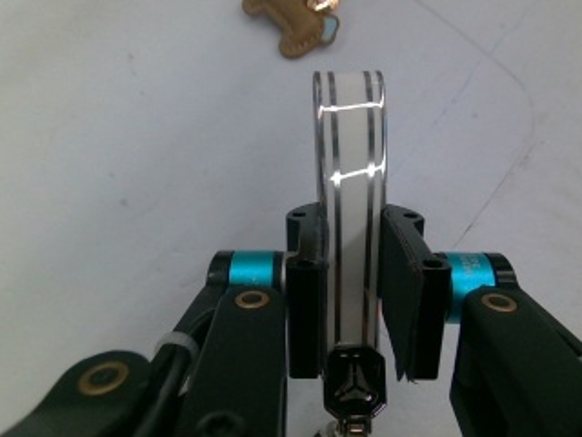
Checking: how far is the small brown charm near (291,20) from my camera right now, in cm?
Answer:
about 16.4 cm
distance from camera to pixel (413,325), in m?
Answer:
about 0.076 m
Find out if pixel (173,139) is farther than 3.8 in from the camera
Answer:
yep
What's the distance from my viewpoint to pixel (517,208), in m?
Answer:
about 0.154 m
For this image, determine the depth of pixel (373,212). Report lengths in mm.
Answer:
about 92 mm
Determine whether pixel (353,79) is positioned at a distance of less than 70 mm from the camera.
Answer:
nope
